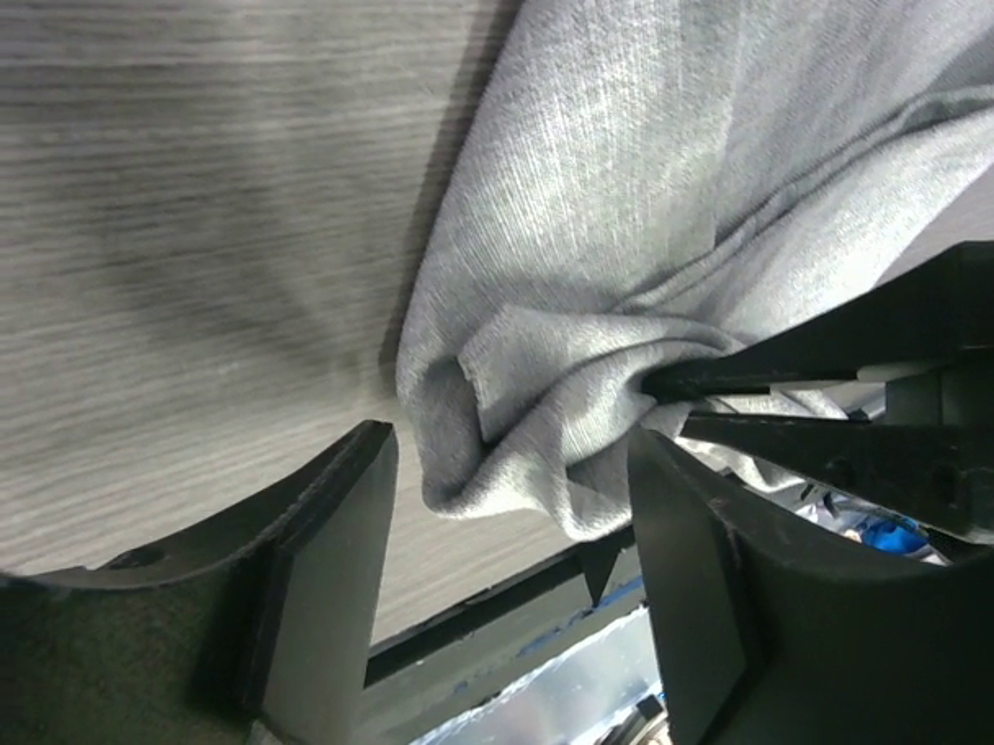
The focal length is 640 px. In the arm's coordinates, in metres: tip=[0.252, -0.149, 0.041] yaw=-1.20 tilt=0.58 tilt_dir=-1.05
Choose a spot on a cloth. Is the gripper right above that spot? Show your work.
Cloth: pixel (710, 147)
Spot straight below the gripper: (463, 376)
Error right in the picture ≈ 0.068 m
Error up in the picture ≈ 0.047 m
Picture right, in the arm's axes = (cos(yaw), sin(yaw)) = (cos(-1.20), sin(-1.20)) = (0.362, -0.932)
Picture up, in the arm's axes = (-sin(yaw), cos(yaw)) = (0.932, 0.362)
Move = error right * picture right + error up * picture up = 0.068 * (0.362, -0.932) + 0.047 * (0.932, 0.362) = (0.068, -0.046) m
Goal = tip + move = (0.252, -0.149) + (0.068, -0.046) = (0.320, -0.195) m
Distance to move = sqrt(0.068^2 + (-0.046)^2) = 0.082 m
Lined up (within 0.02 m)? 0.082 >= 0.02, so no
